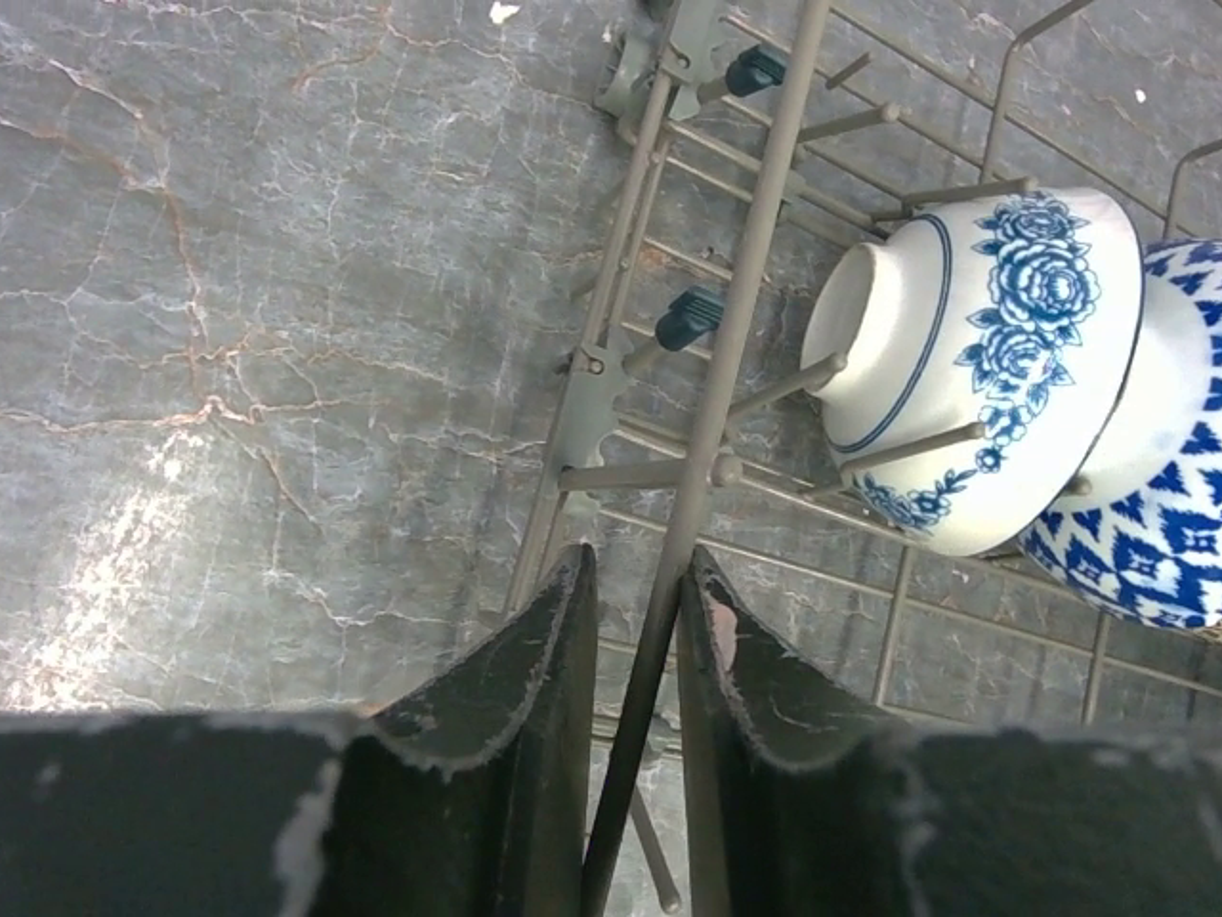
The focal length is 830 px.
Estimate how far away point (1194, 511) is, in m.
0.202
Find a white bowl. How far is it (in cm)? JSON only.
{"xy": [978, 314], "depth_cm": 21.4}
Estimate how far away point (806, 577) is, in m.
0.325
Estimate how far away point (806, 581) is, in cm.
32.5
